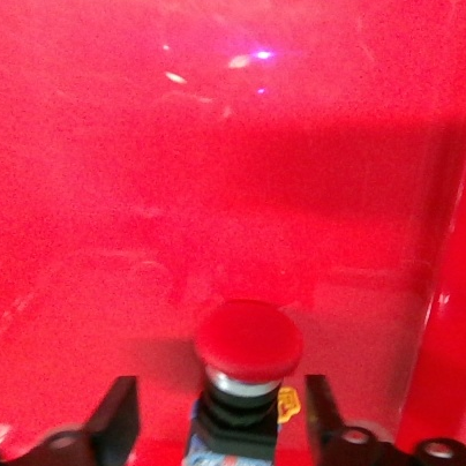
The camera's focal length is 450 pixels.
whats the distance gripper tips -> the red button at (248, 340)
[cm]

Approximately 3.0 cm.

